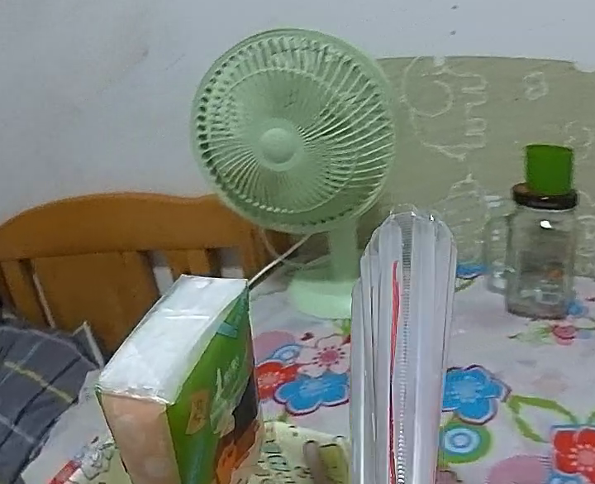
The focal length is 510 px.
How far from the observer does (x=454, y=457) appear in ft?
1.119

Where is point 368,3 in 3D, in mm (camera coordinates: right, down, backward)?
(76, -321, -623)

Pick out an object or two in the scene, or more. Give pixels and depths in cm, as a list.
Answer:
- tissue pack [183,391]: 11.7 cm
- green cap [549,170]: 46.9 cm

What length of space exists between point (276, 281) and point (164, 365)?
591 millimetres

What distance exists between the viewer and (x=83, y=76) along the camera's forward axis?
0.876 m

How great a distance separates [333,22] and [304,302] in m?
0.378

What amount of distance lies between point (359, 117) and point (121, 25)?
0.569 metres

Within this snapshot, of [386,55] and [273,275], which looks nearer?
[386,55]

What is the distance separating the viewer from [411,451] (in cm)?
10.8

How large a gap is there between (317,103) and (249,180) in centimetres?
10.7

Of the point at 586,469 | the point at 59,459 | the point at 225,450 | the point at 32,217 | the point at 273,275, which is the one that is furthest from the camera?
the point at 32,217

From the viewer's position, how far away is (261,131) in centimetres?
48.4

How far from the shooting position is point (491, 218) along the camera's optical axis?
64.5 cm

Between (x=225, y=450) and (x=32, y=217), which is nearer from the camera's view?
(x=225, y=450)

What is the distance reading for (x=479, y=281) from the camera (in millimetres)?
619

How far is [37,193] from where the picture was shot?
3.436 feet

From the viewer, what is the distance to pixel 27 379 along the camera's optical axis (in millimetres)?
886

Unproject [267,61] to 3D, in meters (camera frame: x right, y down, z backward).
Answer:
(-0.034, -0.175, -0.472)
